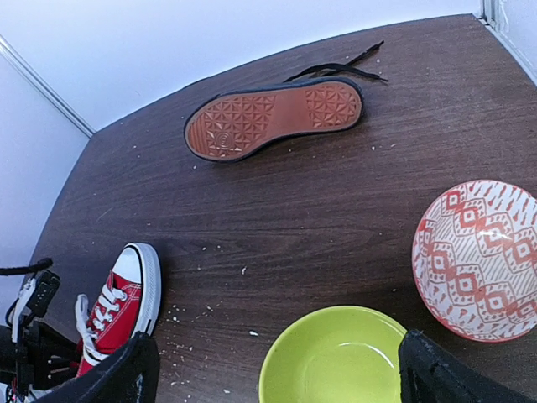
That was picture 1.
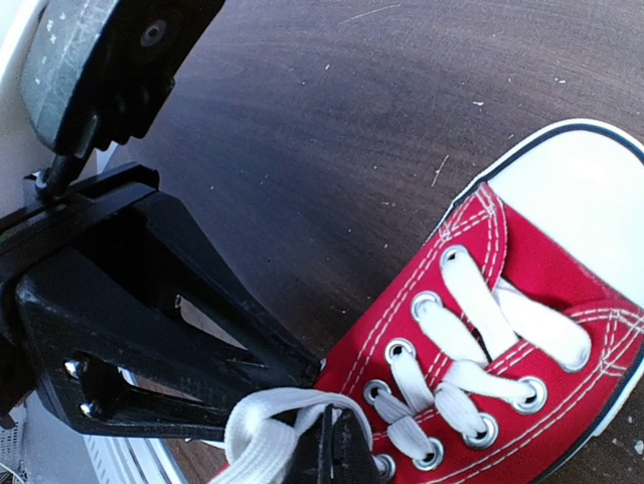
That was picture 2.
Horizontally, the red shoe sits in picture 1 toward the left.
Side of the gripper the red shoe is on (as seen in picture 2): right
